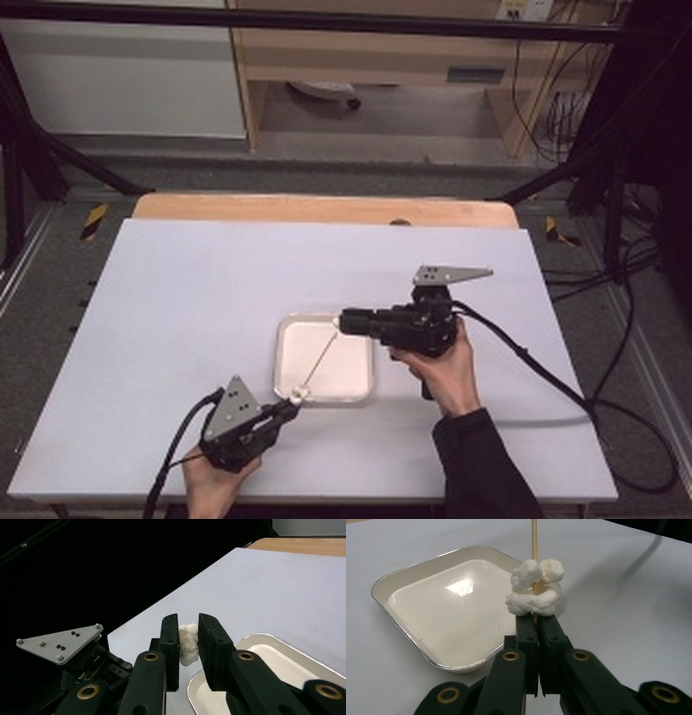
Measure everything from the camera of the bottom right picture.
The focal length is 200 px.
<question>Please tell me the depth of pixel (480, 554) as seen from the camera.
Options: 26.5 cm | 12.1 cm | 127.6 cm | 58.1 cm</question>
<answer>26.5 cm</answer>
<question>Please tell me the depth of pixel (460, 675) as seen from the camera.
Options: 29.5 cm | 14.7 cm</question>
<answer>14.7 cm</answer>
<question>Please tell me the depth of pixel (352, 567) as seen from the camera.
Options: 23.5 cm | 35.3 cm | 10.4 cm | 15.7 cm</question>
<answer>23.5 cm</answer>
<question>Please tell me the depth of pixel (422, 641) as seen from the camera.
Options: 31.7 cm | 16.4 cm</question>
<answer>16.4 cm</answer>
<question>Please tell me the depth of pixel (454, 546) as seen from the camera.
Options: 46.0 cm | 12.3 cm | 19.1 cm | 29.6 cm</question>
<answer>29.6 cm</answer>
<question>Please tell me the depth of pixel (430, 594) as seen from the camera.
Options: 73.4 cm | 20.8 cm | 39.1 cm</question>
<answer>20.8 cm</answer>
